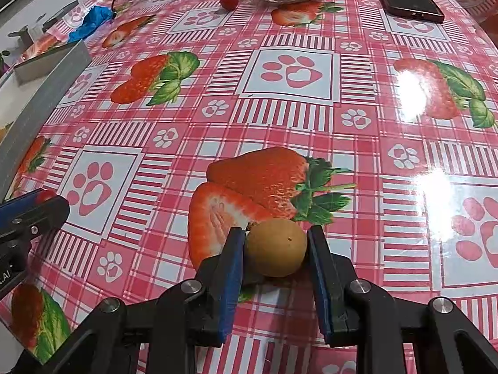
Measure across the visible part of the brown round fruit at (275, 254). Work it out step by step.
True size ≈ 2.5 cm
Edge pixels: (274, 277), (278, 217)
Size in pixels = sqrt((278 - 274)^2 + (277 - 217)^2) = 60 px
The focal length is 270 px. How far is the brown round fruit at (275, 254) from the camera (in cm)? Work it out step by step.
Depth = focal length * true size / size in pixels = 270 * 2.5 / 60 = 11.2 cm
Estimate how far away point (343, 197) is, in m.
0.140
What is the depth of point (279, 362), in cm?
9.4
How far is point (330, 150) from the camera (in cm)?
15.9
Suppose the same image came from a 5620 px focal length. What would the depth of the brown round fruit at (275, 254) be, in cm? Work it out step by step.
Depth = focal length * true size / size in pixels = 5620 * 2.5 / 60 = 234.2 cm
